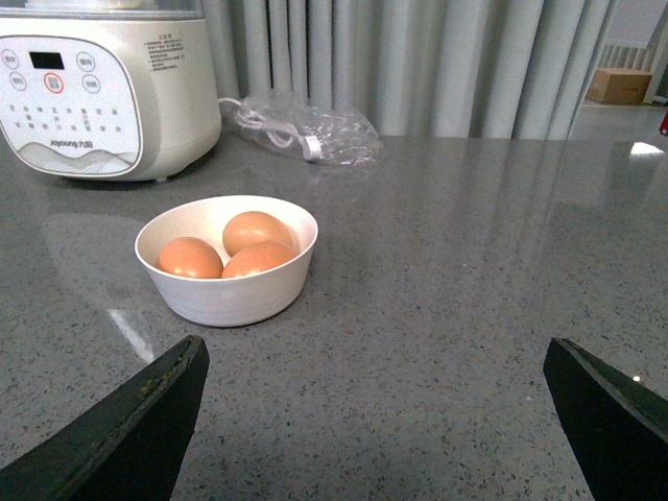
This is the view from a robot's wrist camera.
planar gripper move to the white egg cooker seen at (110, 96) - Left: 0.221 meters / up: 0.005 meters.
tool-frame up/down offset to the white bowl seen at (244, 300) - Down: 0.074 meters.
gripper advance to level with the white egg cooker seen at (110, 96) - 0.336 meters.
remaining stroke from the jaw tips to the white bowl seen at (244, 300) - 0.121 meters.
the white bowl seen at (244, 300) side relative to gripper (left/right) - Left.
